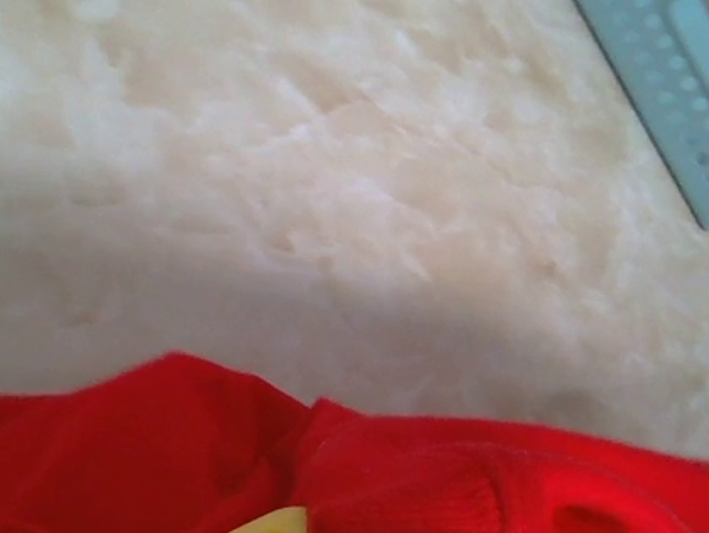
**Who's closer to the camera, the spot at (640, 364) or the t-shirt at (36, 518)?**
The t-shirt at (36, 518), it seems.

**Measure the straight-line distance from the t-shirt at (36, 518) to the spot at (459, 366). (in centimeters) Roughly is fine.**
Estimated: 19 centimeters.

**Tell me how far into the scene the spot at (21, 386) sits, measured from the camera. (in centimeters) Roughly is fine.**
I'd estimate 20 centimeters.

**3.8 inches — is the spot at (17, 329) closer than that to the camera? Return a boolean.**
False

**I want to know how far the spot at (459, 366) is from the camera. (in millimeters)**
I'd say 295 millimeters.

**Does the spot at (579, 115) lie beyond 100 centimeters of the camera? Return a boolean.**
False

